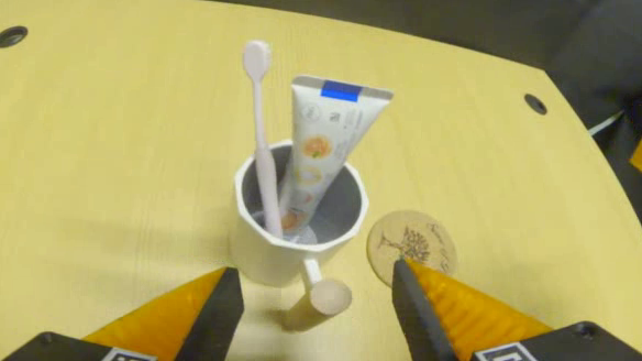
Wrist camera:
Input: Let me know the depth of the table near 54,157.
[A] 22.2 inches
[B] 10.7 inches
[C] 15.4 inches
Output: [B] 10.7 inches
Input: the depth at the spot at 568,266?
[A] 4.0 inches
[B] 28.9 inches
[C] 7.7 inches
[D] 14.9 inches
Output: [D] 14.9 inches
Input: Which is nearest the camera out of the spot at 387,53 and the white cup near 283,245?
[A] the white cup near 283,245
[B] the spot at 387,53
Output: [A] the white cup near 283,245
Input: Please verify whether the lens is less than 10 inches from the spot at 482,69.
[A] Yes
[B] No
Output: [B] No
